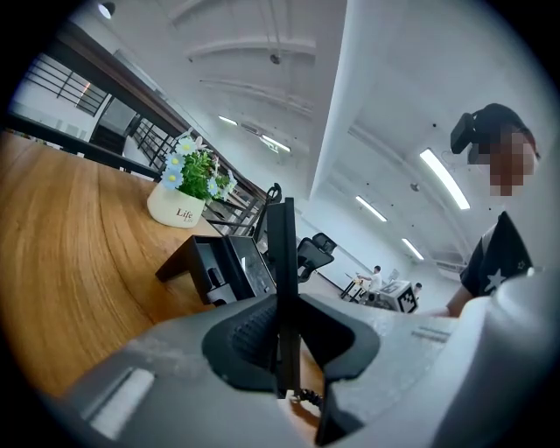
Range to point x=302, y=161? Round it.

475 cm

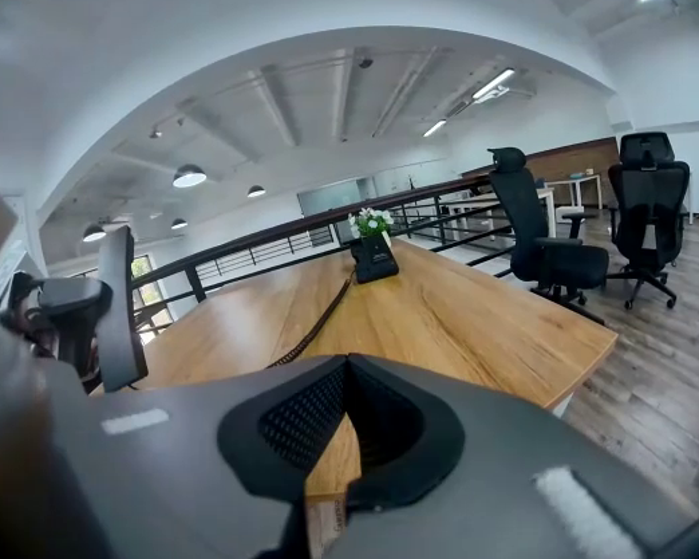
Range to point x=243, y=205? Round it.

601 cm

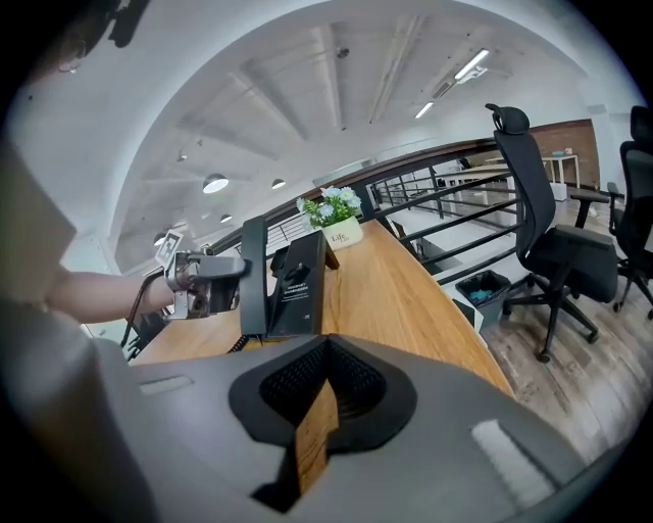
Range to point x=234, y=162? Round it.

419 cm

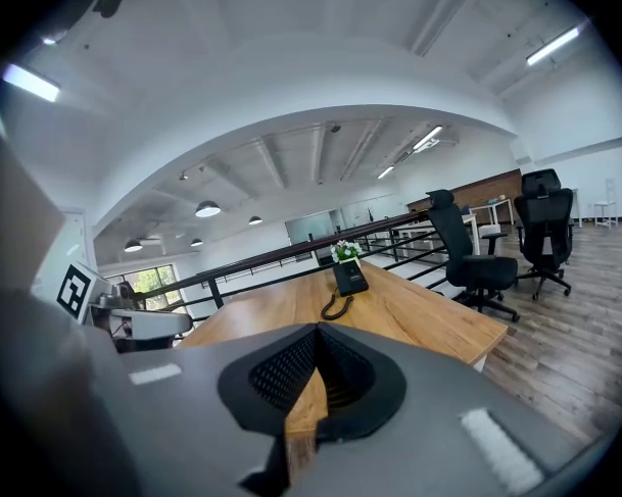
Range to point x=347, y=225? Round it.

686 cm

